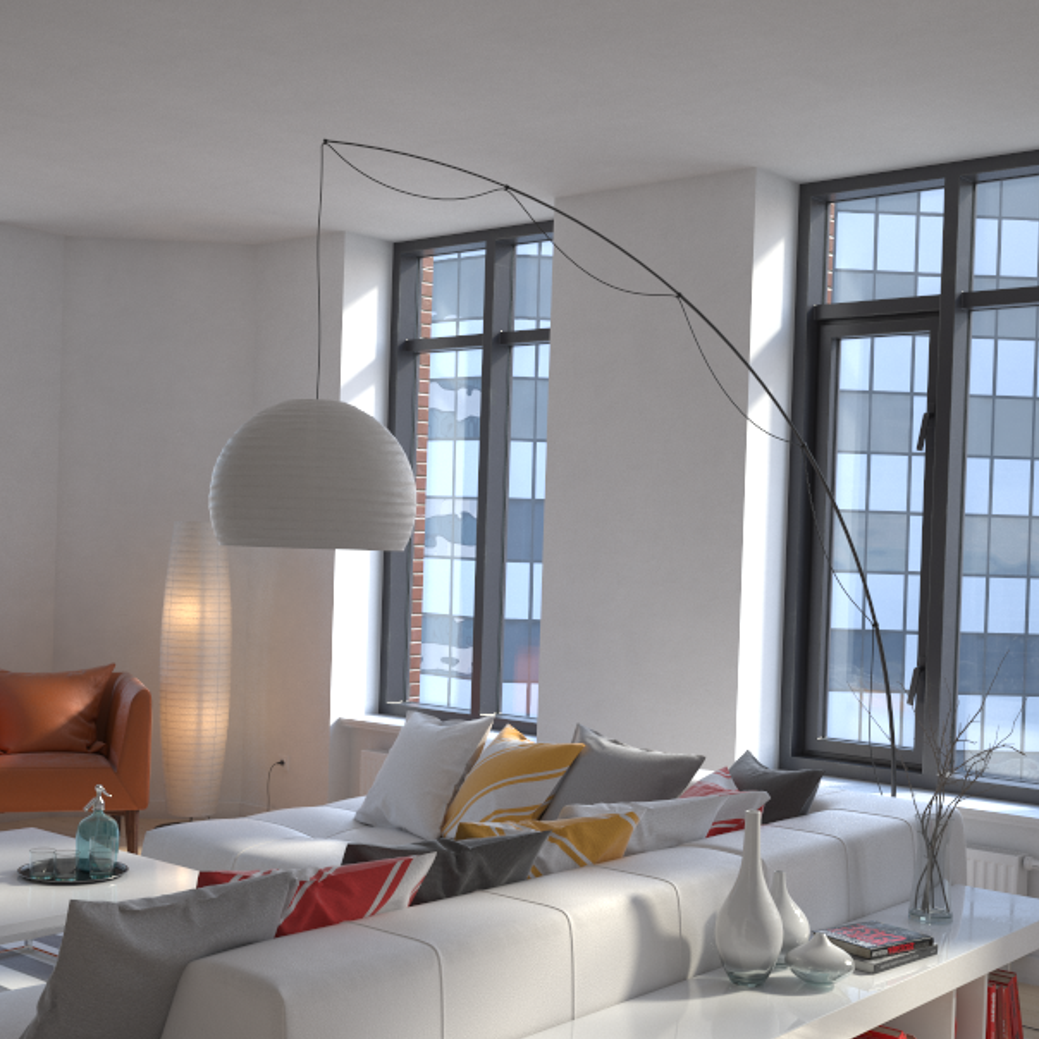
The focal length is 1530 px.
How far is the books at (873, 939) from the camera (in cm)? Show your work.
Endpoints: (829, 939), (933, 939)
Actual size ≈ 26.0 cm
Apparent size = 933 - 829 = 104 px
Depth = focal length * actual size / apparent size = 1530 * 26.0 / 104 = 382.5 cm
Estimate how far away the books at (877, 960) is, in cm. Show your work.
Endpoints: (831, 944), (931, 940)
Actual size ≈ 25.0 cm
Apparent size = sqrt((931 - 831)^2 + (944 - 940)^2) = 100 px
Depth = focal length * actual size / apparent size = 1530 * 25.0 / 100 = 382.5 cm
